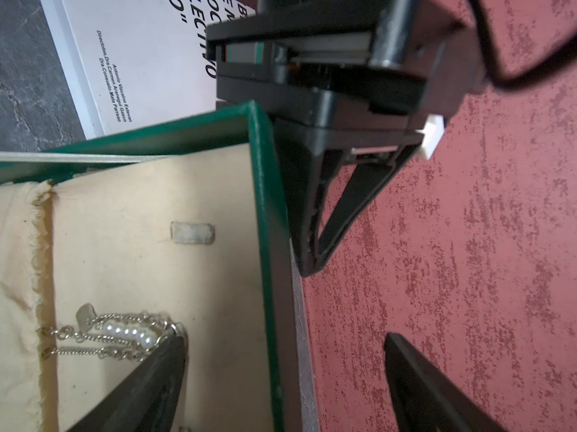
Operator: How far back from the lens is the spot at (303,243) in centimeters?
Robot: approx. 10.4 centimetres
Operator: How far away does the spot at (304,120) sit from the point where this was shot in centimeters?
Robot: approx. 6.8 centimetres
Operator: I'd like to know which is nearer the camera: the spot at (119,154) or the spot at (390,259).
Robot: the spot at (119,154)
